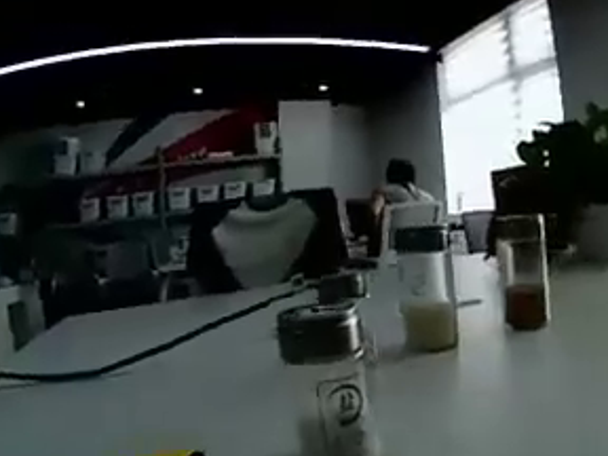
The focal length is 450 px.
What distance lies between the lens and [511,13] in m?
3.13

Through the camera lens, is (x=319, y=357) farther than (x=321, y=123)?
No

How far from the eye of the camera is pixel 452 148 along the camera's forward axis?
13.587 feet

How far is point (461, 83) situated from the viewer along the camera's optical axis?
3.92 metres

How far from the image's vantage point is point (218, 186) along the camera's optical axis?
503.3 cm

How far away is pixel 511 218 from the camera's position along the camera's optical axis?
425 mm

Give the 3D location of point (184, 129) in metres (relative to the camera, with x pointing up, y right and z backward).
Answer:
(1.168, -1.505, -5.217)

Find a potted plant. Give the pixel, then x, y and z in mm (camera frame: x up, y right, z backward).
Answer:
(606, 178), at (120, 632, -782)

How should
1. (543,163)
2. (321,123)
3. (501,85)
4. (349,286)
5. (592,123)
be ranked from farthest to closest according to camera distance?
(321,123) → (501,85) → (543,163) → (592,123) → (349,286)

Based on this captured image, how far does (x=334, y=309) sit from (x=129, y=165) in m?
5.28

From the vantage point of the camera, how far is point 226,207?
4.331 ft

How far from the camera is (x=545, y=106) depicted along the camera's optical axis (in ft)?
9.41

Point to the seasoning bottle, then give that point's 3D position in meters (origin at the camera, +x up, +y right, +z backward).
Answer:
(330, 393), at (-0.078, 0.010, -0.203)

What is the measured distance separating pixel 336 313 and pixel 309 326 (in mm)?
15

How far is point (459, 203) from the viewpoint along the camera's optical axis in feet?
13.33

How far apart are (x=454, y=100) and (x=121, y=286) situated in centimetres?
368.3

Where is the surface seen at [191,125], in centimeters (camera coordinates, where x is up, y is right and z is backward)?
(122.0, -143.3, -523.5)

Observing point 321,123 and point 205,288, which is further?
point 321,123

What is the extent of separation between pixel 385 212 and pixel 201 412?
237.8 cm

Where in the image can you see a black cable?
(125, 362)
